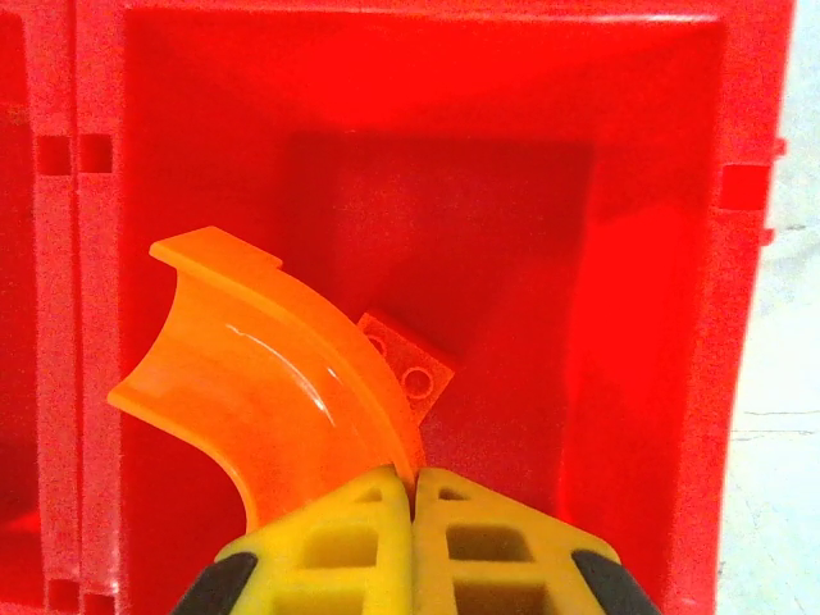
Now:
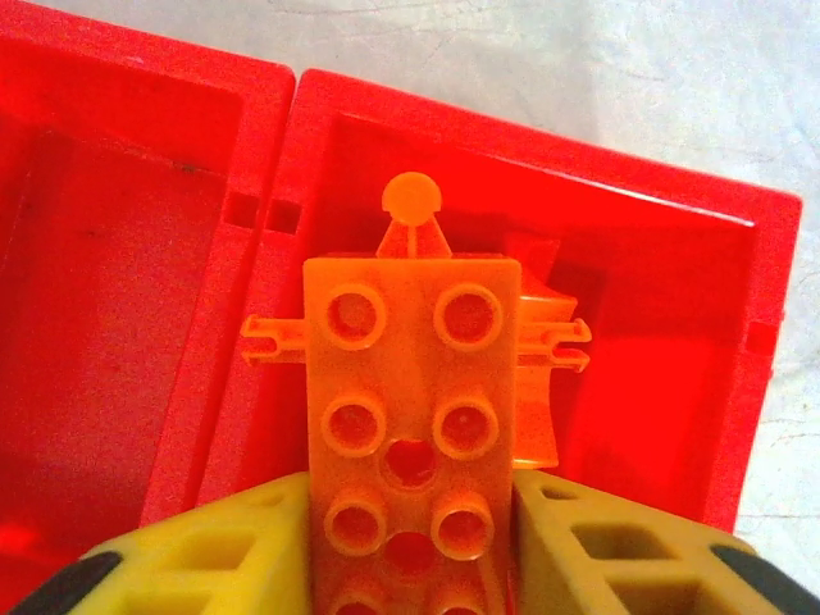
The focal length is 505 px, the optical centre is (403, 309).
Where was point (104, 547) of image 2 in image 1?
on the gripper
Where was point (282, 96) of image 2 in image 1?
[64, 2]
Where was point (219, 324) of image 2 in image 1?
[59, 292]
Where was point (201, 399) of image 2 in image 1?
[59, 377]
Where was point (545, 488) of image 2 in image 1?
on the gripper
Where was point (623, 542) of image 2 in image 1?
on the gripper
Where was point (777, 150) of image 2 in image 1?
out of view
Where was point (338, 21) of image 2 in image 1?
out of view
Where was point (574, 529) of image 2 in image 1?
on the gripper
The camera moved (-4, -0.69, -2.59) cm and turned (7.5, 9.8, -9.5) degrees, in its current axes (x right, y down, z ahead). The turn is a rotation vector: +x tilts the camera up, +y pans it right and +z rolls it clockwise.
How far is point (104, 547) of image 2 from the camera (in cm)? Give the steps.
Match in image 1: it moves with the camera, so can't triangulate
Depth ~ 6.5 cm
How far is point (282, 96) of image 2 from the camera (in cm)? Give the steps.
Match in image 1: (64, 2)
Lens distortion: small
Without the rotation = (64, 2) rotated by (-7.5, -9.8, 9.5) degrees = (13, -6)
Shift in x = 13 - 282 = -269 px
Pixels from centre = 13 - 403 = -390 px
Depth = (focal length * move right - pixels from centre * move ahead) / shift = (505 * (-4) - (-390) * (-2.59)) / (-269) = (-2020 - 1010.1) / (-269) = -3030.1 / (-269) = 11.3 cm
